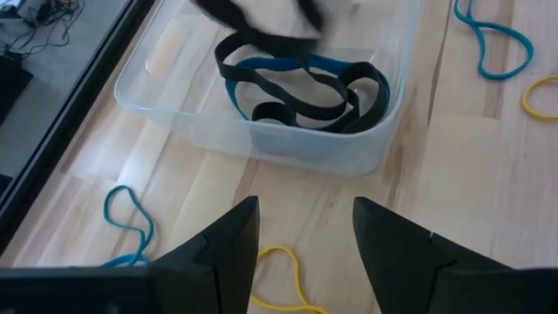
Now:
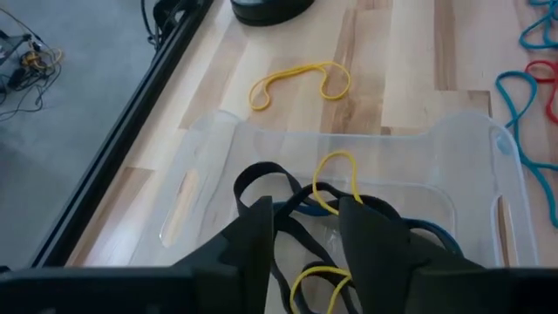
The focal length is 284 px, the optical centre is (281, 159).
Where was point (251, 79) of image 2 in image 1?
out of view
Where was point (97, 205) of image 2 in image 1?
[106, 76]
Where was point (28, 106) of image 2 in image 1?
[56, 41]
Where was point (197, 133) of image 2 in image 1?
[192, 16]
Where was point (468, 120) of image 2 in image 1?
out of view
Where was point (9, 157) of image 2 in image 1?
[41, 89]
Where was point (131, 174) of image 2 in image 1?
[134, 51]
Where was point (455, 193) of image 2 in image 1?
[403, 50]
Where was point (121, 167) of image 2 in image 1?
[126, 46]
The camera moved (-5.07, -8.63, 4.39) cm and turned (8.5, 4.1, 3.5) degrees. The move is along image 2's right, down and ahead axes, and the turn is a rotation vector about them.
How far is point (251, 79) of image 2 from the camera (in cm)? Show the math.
Match in image 1: out of view, so can't triangulate
Depth ≈ 33.3 cm
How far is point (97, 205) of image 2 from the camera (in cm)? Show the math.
Match in image 1: (106, 76)
Lens distortion: small
With the camera's turn undone = (106, 76) rotated by (-8.5, -4.1, -3.5) degrees = (79, 129)
Disparity in y = 129 - 205 = -76 px
Pixels from centre = 129 - 159 = -30 px
Depth = (focal length · move down - pixels from centre · move ahead) / disparity = (284 · (-8.63) - (-30) · 4.39) / (-76) = (-2450.92 - (-131.7)) / (-76) = -2319.22 / (-76) = 30.5 cm
